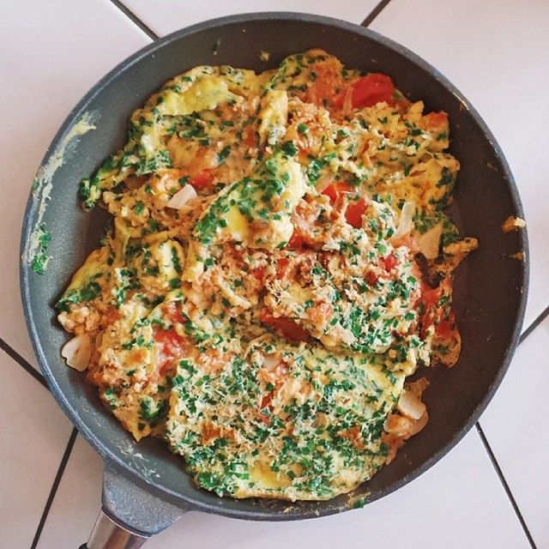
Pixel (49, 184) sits 22.2 inches from the camera.
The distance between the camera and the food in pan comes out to 22.1 inches.
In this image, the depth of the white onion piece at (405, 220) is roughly 22.9 inches.
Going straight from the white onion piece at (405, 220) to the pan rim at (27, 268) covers 8.2 inches.
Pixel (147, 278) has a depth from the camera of 22.2 inches.
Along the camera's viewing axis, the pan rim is 21.9 inches out.
